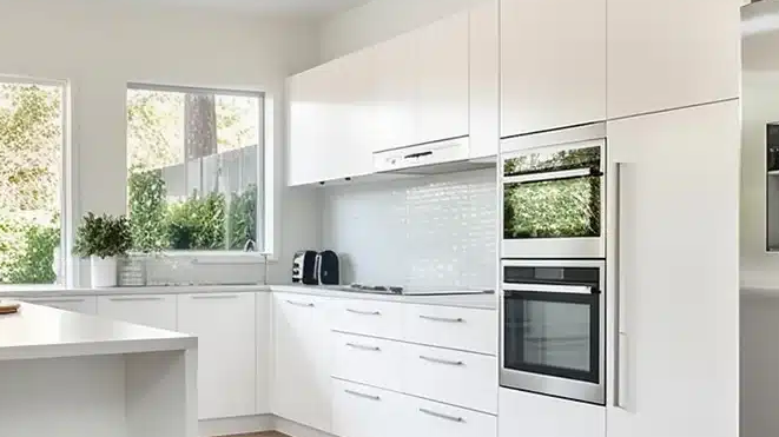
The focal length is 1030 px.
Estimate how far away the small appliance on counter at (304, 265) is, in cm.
638.3
